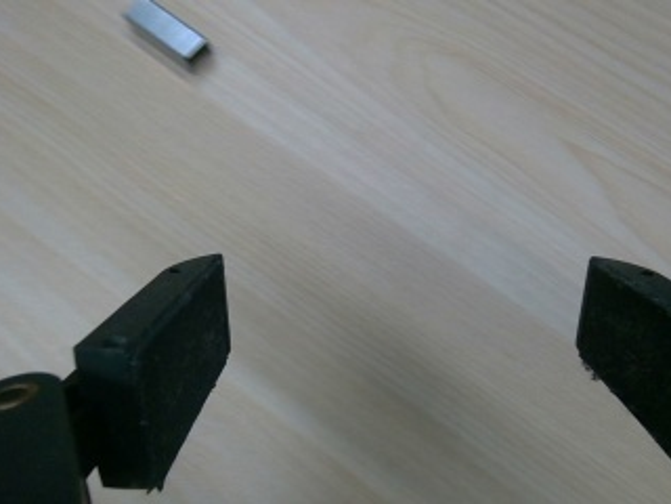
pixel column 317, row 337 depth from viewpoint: 0.161 m
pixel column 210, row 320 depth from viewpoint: 0.089 m
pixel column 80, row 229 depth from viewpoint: 0.173 m
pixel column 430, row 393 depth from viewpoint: 0.156 m
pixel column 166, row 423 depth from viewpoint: 0.073 m
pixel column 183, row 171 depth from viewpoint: 0.179 m
